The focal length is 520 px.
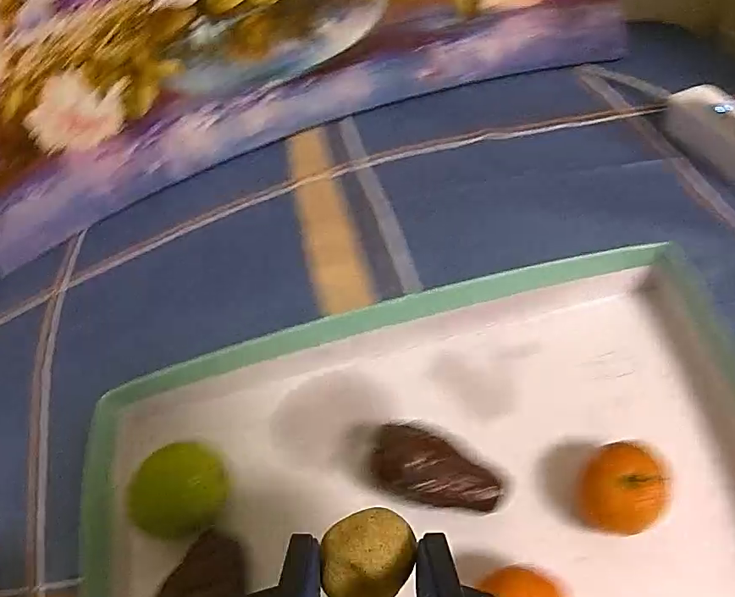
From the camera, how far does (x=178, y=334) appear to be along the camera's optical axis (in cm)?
28.5

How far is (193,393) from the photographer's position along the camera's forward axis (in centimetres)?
24.5

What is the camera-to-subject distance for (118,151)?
1.208 ft

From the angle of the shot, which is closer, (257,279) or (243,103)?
(257,279)

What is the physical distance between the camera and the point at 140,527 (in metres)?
0.19

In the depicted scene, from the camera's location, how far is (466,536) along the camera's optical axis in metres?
0.18

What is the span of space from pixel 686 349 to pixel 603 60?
29.2 centimetres

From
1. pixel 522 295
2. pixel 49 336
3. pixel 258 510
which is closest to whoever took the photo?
pixel 258 510

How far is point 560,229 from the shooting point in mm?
270

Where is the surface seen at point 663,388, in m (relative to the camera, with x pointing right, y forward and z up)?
(0.132, 0.203, -0.034)

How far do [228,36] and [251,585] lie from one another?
1.147 ft

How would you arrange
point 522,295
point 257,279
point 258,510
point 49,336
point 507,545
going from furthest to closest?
point 49,336, point 257,279, point 522,295, point 258,510, point 507,545

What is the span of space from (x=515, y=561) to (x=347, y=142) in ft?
0.96

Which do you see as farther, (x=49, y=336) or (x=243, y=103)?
(x=243, y=103)

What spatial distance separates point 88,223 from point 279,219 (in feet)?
0.64

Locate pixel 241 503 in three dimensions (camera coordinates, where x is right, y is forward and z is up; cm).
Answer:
(-5.7, 21.3, -9.0)

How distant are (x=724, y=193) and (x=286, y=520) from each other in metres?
0.32

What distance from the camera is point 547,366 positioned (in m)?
0.22

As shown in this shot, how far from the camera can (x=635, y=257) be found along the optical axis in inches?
8.74

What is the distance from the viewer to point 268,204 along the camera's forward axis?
1.103 ft

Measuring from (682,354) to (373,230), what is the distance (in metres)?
0.17

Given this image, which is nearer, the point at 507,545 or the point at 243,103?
the point at 507,545

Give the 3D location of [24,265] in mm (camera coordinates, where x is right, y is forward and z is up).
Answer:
(-307, 399, 47)
